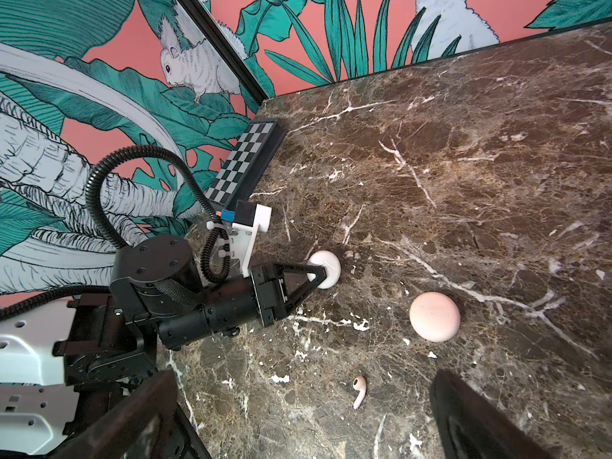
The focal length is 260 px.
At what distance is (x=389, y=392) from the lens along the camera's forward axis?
281mm

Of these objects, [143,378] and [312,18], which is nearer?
[143,378]

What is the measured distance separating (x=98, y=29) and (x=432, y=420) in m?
0.855

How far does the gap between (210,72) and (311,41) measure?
1.007ft

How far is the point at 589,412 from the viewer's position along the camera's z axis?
0.670 feet

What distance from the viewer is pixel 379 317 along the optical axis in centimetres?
32.5

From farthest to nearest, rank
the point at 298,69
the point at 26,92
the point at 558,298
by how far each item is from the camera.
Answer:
the point at 298,69
the point at 26,92
the point at 558,298

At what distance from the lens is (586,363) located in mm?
217

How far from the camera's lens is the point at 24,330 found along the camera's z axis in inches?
8.68

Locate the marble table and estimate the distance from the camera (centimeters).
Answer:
[493, 178], 32.9 centimeters

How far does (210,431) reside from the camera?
378 mm

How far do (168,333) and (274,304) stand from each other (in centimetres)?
11.3

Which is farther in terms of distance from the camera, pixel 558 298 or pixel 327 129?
pixel 327 129

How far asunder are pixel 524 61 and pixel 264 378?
57.0 centimetres

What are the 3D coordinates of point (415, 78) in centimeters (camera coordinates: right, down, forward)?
(20.3, -26.0, 48.8)

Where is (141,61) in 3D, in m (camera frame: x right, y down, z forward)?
(-0.387, -0.369, 0.609)

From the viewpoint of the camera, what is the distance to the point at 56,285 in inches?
21.80

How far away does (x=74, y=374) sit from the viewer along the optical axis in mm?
225
